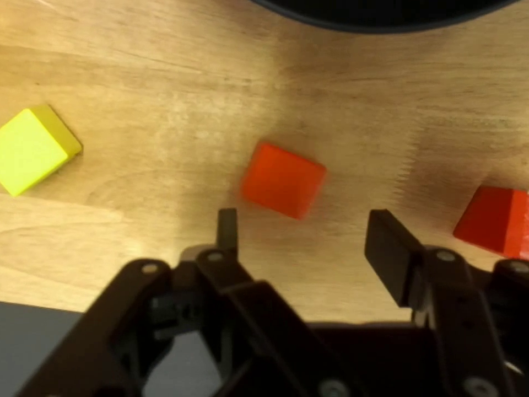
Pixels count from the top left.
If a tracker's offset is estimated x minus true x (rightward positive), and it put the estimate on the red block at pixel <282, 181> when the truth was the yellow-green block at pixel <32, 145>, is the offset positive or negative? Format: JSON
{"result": "positive"}
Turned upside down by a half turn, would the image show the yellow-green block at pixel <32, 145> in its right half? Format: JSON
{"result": "yes"}
